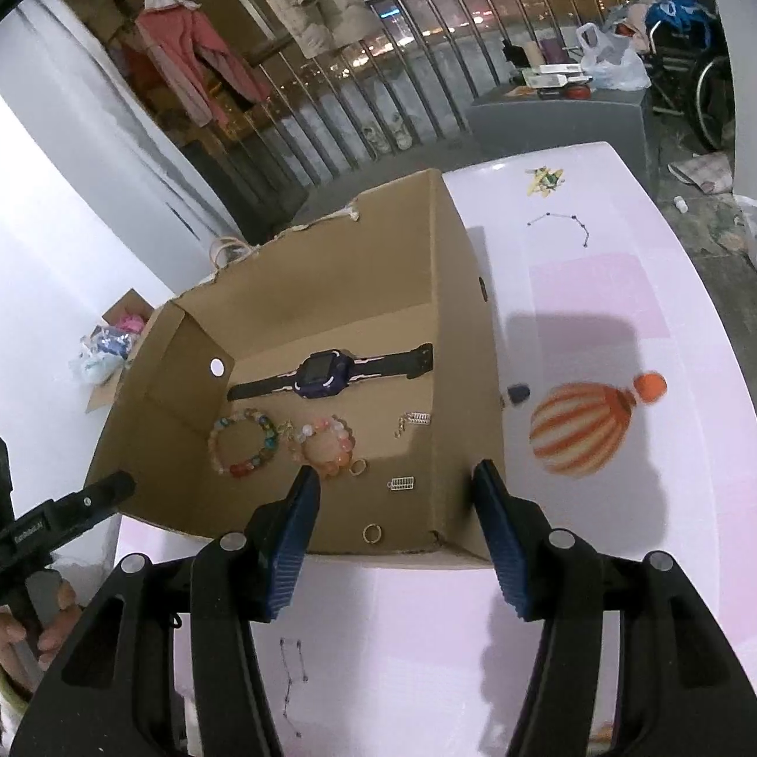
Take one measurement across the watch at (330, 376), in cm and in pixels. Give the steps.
Real size ~ 3.8 cm
Edges: (325, 350), (335, 395)
Apparent size = sqrt((335 - 325)**2 + (395 - 350)**2) = 46 px
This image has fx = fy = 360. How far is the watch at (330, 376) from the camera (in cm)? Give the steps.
Distance = focal length * real size / apparent size = 360 * 3.8 / 46 = 29.7 cm
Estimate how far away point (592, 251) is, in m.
0.250
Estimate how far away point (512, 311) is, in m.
0.255
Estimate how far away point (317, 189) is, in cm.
207.7
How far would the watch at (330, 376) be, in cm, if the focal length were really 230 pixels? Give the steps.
Distance = focal length * real size / apparent size = 230 * 3.8 / 46 = 19.0 cm
